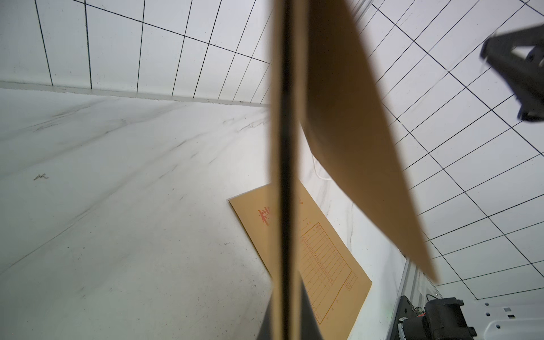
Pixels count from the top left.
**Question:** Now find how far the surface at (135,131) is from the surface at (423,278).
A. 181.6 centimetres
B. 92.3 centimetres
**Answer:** B

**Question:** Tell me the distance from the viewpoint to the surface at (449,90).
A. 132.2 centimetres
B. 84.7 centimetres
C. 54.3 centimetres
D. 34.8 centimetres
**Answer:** C

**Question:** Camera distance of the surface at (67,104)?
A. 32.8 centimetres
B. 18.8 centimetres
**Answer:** A

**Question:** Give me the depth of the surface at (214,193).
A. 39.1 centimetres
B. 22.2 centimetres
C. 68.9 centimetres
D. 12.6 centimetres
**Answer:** A

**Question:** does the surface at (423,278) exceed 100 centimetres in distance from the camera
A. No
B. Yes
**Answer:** A

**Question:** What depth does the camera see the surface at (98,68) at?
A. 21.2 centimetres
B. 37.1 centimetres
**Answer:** B

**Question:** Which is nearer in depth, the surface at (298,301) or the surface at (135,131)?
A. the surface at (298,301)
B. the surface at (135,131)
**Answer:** A

